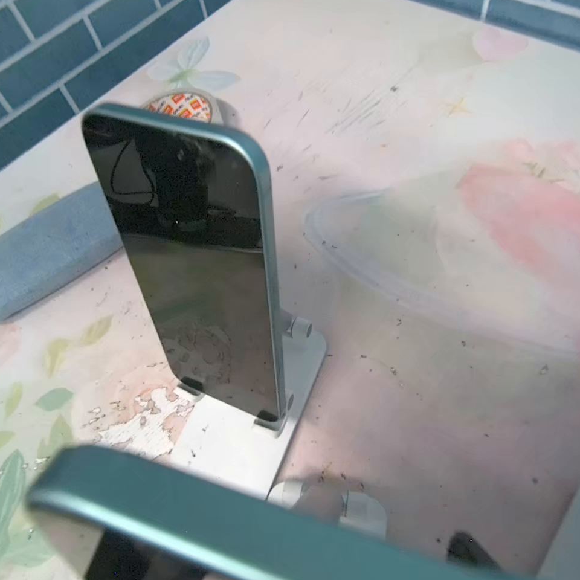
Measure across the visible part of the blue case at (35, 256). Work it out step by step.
True size ≈ 6.0 cm
Endpoints: (16, 225), (57, 291)
Size in the image = √((57 - 16)² + (291 - 225)²) = 78 px
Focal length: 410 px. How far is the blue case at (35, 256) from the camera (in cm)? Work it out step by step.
Distance from the camera = focal length × true size / size in the image = 410 × 6.0 / 78 = 31.5 cm
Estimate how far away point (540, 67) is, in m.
0.372
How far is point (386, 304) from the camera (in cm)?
28.5
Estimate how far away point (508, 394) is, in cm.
24.6
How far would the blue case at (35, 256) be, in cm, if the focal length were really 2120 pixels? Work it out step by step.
Distance from the camera = focal length × true size / size in the image = 2120 × 6.0 / 78 = 163.1 cm
